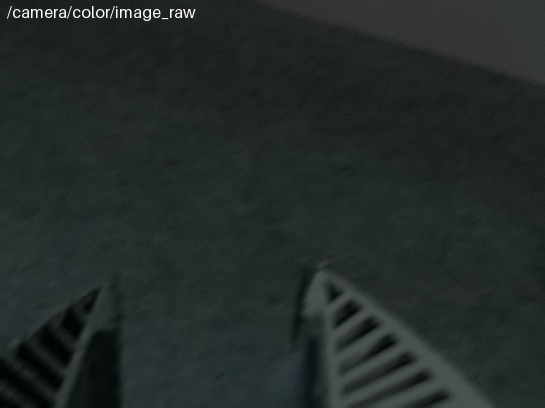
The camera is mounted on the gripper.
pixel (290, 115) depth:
407 mm.
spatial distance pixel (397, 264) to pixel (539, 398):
67 mm.
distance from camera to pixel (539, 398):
296 mm.
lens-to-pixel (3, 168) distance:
343 mm.
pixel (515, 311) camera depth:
326 mm.
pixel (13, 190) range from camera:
334 mm.
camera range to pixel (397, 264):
336 mm.
